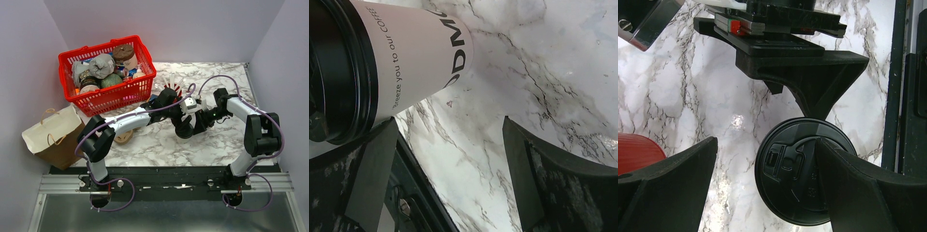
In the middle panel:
[INFO] distance camera to the cup at <411, 55> (centimetres): 12.8
[INFO] required lateral move for the cup at <411, 55>: left
